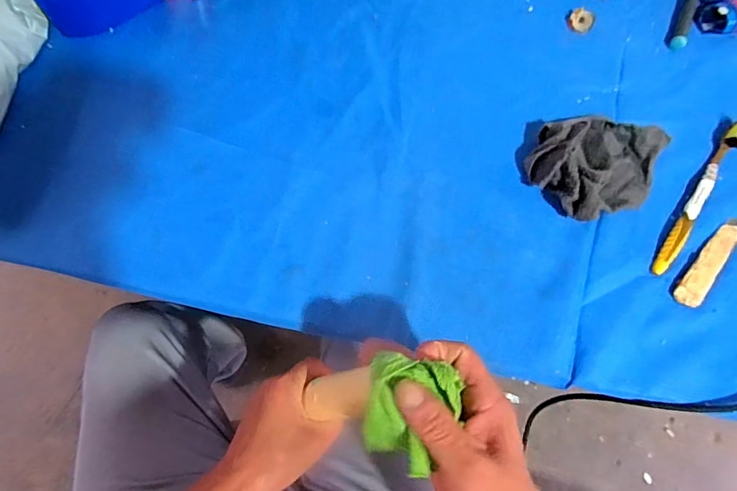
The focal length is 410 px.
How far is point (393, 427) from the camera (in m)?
0.24
